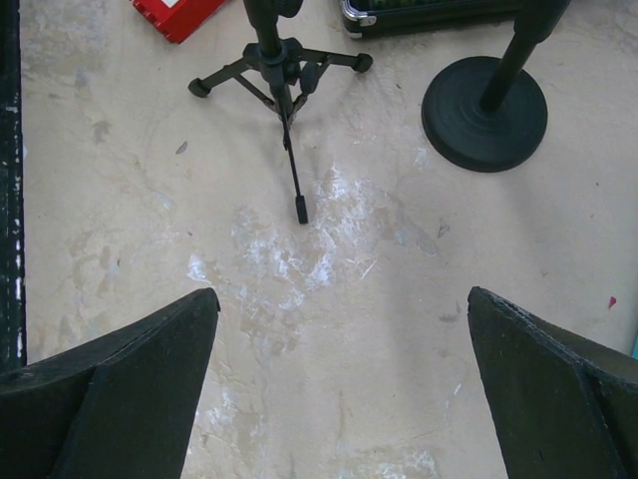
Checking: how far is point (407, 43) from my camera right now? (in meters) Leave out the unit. 0.408
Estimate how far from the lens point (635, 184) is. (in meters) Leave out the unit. 0.357
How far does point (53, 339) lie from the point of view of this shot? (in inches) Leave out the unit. 13.9
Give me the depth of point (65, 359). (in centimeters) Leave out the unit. 8.5
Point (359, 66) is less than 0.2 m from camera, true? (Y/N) N
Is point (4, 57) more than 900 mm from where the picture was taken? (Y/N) N
